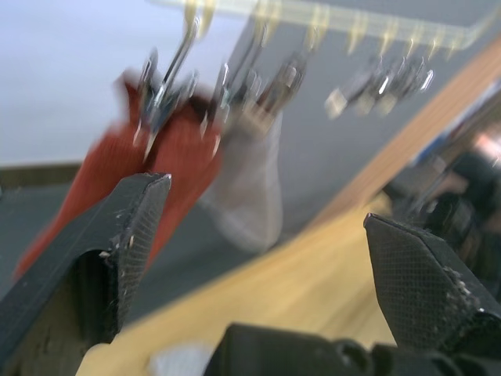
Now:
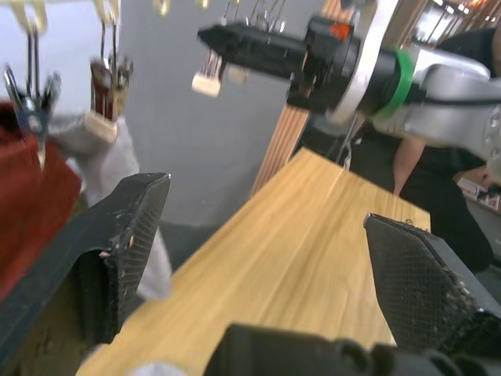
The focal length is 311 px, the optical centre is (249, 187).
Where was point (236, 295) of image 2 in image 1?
[290, 281]
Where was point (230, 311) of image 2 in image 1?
[282, 293]
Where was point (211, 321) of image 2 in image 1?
[263, 296]
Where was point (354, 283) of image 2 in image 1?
hidden
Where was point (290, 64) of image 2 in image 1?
moved
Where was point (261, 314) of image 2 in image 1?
[309, 307]
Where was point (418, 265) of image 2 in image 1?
on the gripper
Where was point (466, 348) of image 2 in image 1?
on the gripper
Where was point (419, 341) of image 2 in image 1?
on the gripper
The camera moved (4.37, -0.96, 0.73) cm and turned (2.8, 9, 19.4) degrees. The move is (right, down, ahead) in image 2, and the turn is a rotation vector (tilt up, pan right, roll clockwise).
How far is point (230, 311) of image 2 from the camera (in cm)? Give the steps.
In image 1: (282, 293)
Lens distortion: small
Corrected for the turn = (282, 293) rotated by (-2.8, -9, -19.4) degrees = (270, 299)
Shift in x = 270 − 230 = 40 px
Pixels from centre = 270 − 249 = 21 px
Depth = (focal length × move right − pixels from centre × move ahead) / shift = (311 × 4.37 − 21 × 0.73) / 40 = (1359.07 − 15.33) / 40 = 1343.74 / 40 = 33.6 cm
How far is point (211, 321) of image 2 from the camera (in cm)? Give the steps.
In image 1: (263, 296)
Lens distortion: small
Corrected for the turn = (263, 296) rotated by (-2.8, -9, -19.4) degrees = (253, 310)
Shift in x = 253 − 211 = 42 px
Pixels from centre = 253 − 249 = 4 px
Depth = (focal length × move right − pixels from centre × move ahead) / shift = (311 × 4.37 − 4 × 0.73) / 42 = (1359.07 − 2.92) / 42 = 1356.15 / 42 = 32.3 cm
